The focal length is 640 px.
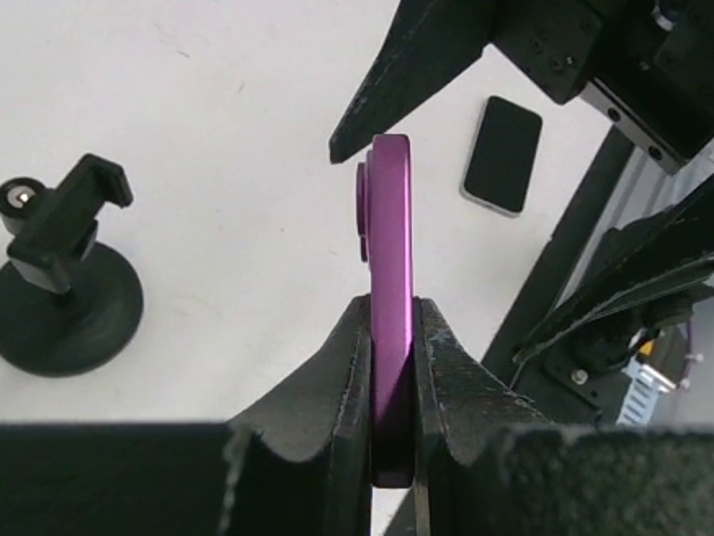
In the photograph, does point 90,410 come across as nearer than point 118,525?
No

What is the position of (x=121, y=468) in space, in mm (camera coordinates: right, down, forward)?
(-12, 10, 34)

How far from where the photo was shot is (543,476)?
0.106 ft

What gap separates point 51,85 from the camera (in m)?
0.598

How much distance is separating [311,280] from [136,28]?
0.318 meters

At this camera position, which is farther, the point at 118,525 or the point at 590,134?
the point at 590,134

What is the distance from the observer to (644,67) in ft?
0.698

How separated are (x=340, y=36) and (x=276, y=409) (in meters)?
0.686

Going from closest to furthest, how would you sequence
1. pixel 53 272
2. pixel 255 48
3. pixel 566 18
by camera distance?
pixel 566 18
pixel 53 272
pixel 255 48

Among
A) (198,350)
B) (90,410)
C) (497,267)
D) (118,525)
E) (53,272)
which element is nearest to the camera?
(118,525)

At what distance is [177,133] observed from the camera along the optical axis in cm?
60.9

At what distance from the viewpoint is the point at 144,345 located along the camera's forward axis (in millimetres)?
520

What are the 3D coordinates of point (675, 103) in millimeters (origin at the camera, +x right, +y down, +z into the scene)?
(111, -57, 213)

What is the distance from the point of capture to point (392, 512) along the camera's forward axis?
51.3 cm

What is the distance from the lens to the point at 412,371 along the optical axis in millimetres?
108

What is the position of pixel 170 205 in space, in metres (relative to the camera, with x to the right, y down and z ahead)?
(-0.164, -0.056, 0.577)

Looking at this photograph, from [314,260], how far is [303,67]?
0.745 feet

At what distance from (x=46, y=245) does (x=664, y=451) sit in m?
0.363

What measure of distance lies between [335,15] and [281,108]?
15.6 cm

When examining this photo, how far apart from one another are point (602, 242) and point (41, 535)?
695 mm

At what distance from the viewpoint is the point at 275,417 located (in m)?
0.082

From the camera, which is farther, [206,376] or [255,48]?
[255,48]

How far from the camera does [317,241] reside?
597 millimetres
